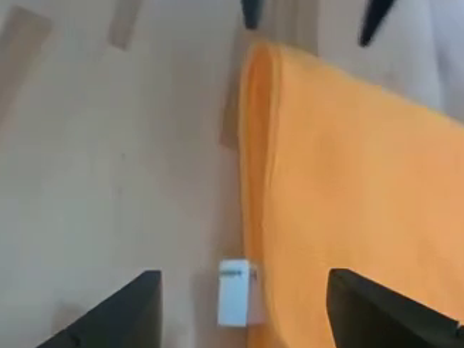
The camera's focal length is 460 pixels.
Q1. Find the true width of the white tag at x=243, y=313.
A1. 1.4 centimetres

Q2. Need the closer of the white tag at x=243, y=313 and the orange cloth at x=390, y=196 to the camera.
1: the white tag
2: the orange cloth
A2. 1

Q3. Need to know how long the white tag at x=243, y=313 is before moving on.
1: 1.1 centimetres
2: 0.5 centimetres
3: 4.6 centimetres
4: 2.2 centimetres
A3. 4

